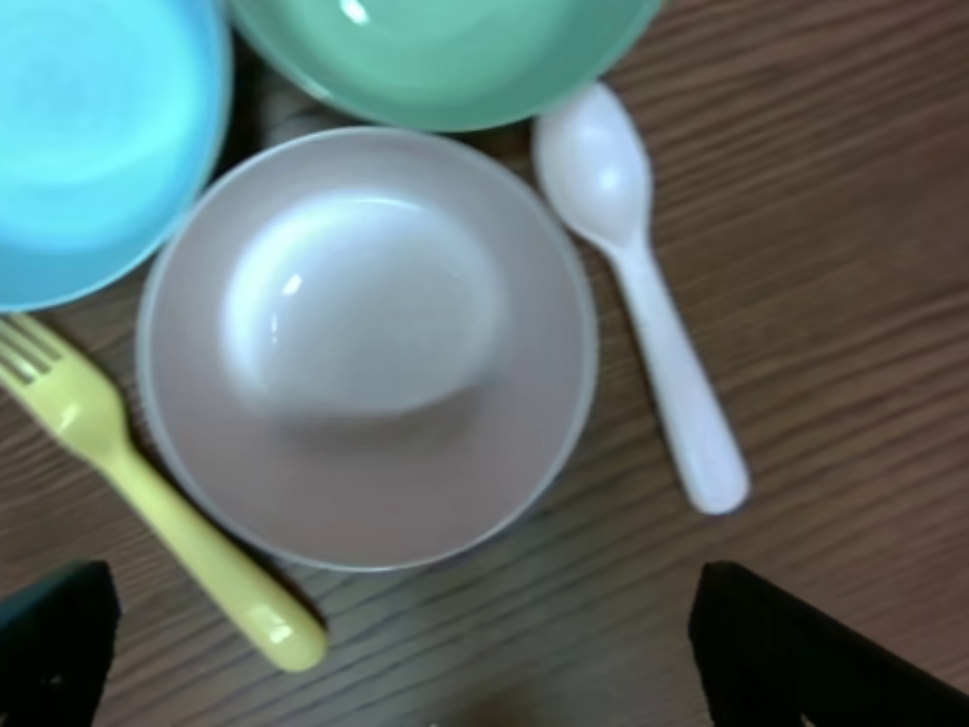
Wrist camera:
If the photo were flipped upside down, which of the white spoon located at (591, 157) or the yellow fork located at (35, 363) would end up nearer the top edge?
the yellow fork
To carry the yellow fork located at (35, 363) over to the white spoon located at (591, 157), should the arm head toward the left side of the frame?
no
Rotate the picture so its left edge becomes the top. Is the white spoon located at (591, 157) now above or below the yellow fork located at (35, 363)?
below
